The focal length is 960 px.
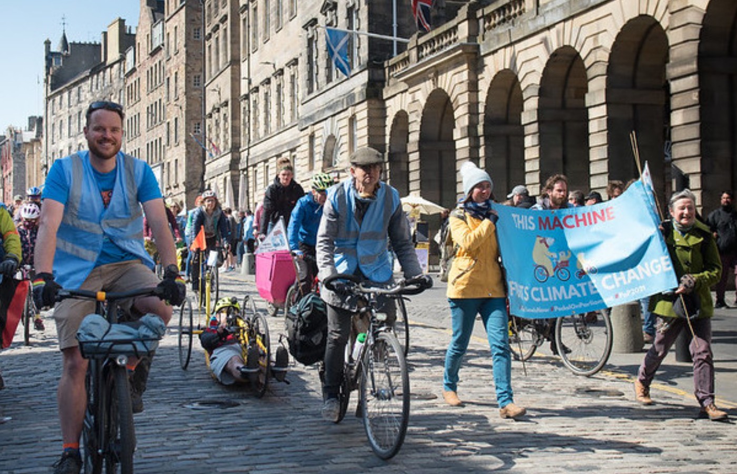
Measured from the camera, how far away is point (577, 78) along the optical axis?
985 inches

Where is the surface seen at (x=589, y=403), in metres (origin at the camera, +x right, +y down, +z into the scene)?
(1.81, 1.36, 7.87)

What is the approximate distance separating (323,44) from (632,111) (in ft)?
74.8

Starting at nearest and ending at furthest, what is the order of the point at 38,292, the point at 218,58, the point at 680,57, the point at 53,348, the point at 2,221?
the point at 38,292 → the point at 2,221 → the point at 53,348 → the point at 680,57 → the point at 218,58

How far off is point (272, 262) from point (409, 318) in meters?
4.40

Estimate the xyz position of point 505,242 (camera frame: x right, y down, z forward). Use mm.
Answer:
(1146, 46, 8047)

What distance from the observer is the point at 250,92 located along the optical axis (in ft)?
192

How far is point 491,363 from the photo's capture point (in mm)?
10250

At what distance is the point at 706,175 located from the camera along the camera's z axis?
60.2 ft

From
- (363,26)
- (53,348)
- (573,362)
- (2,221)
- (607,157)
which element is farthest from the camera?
(363,26)

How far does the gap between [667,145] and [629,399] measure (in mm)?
19384

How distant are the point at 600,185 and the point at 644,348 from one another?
1123cm

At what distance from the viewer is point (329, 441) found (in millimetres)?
6449

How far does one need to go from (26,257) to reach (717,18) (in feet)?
42.7

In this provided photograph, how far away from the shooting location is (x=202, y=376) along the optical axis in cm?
940

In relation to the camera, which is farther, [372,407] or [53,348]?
[53,348]

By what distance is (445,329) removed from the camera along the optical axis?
540 inches

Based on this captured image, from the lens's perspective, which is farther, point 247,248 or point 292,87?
point 292,87

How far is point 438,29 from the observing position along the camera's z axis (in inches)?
1181

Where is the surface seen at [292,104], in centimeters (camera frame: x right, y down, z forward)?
(-393, -689, 5009)

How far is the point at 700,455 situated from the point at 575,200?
722 centimetres

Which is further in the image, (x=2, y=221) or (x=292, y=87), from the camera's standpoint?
(x=292, y=87)

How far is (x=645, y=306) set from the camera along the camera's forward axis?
466 inches
